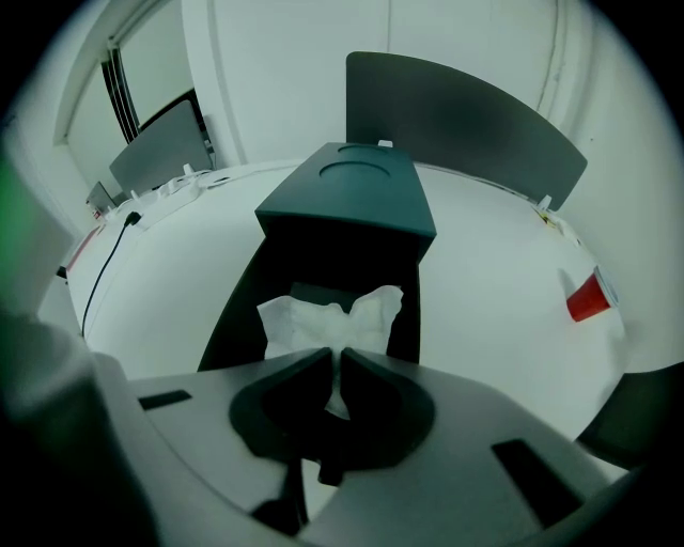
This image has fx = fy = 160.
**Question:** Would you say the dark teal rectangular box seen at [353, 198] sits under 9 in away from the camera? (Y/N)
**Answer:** Y

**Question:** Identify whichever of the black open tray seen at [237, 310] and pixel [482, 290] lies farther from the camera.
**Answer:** Pixel [482, 290], it's more distant.

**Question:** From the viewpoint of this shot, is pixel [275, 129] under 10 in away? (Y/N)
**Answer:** N

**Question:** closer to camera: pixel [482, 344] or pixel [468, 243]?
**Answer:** Pixel [482, 344].

